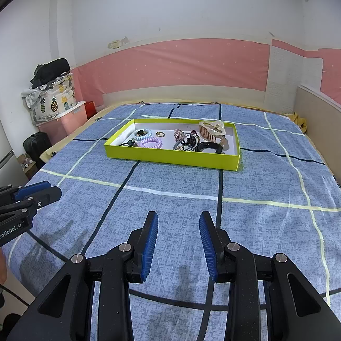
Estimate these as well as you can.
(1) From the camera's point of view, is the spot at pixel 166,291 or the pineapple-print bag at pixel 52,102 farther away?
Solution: pineapple-print bag at pixel 52,102
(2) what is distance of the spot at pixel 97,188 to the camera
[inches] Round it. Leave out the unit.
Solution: 11
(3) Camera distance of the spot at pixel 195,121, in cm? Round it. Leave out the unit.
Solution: 40
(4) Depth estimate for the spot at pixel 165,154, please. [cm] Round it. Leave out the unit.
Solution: 30
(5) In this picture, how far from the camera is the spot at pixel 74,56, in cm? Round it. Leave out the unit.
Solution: 136
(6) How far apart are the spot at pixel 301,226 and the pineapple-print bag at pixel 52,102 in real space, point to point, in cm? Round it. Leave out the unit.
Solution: 166
